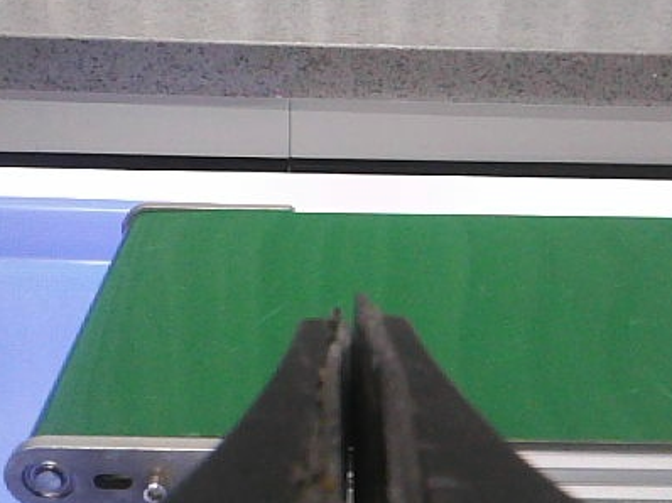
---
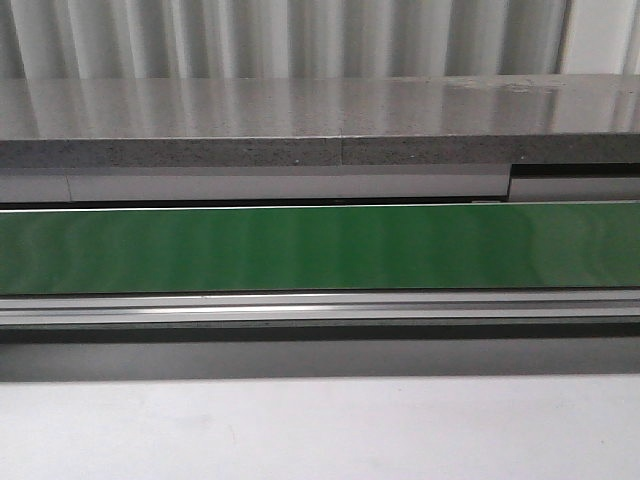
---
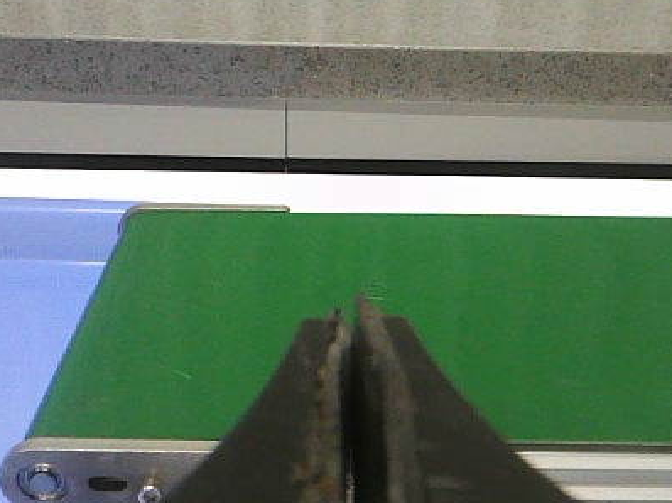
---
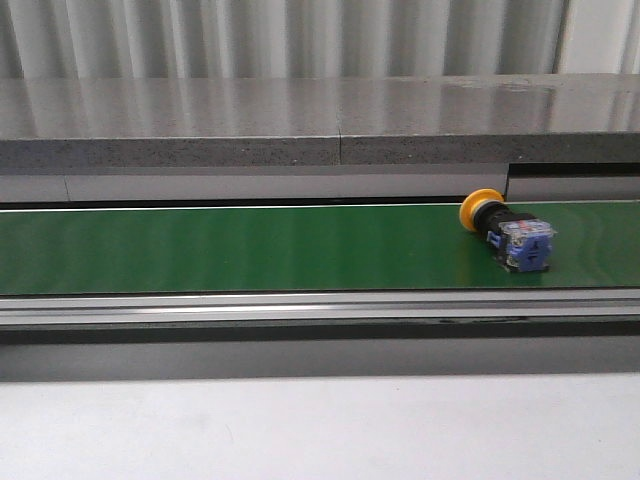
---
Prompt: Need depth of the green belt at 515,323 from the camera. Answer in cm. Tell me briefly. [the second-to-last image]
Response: The range from the camera to the green belt at 515,323 is 32 cm.

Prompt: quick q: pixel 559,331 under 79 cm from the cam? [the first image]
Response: yes

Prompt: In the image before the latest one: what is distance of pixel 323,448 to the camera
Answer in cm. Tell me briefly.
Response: The camera is separated from pixel 323,448 by 9 cm.

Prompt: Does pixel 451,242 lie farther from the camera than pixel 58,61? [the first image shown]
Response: no

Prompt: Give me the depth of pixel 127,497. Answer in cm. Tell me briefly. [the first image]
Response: The distance from the camera to pixel 127,497 is 27 cm.

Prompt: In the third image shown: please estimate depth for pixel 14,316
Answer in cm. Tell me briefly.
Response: From where the picture was taken, pixel 14,316 is about 43 cm away.

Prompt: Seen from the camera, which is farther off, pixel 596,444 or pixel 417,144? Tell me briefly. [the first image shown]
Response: When pixel 596,444 and pixel 417,144 are compared by camera distance, the farther is pixel 417,144.

